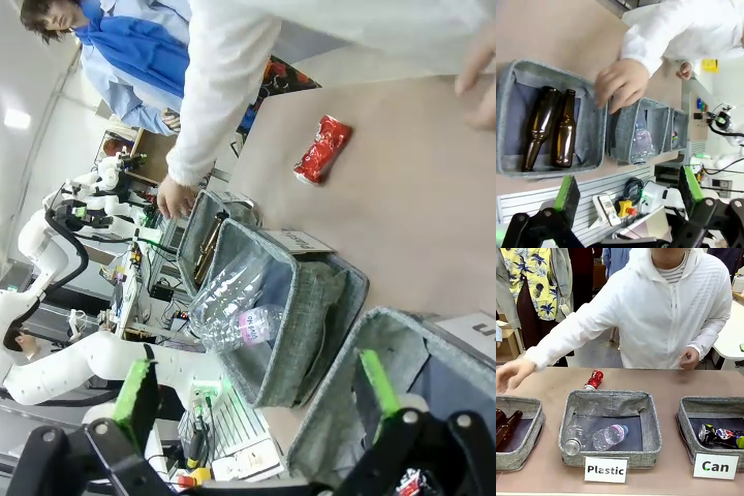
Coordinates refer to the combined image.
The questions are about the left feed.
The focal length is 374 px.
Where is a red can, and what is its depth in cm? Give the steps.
Position in the image: (322, 148)
Endpoints: (306, 183), (339, 121)
Apparent size = sqrt((339 - 306)**2 + (183 - 121)**2) = 70 px
True size ~ 11.9 cm
Distance = focal length * true size / apparent size = 374 * 11.9 / 70 = 63.6 cm
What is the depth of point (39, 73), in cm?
392.8
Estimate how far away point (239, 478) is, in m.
0.69
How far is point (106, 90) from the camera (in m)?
1.20
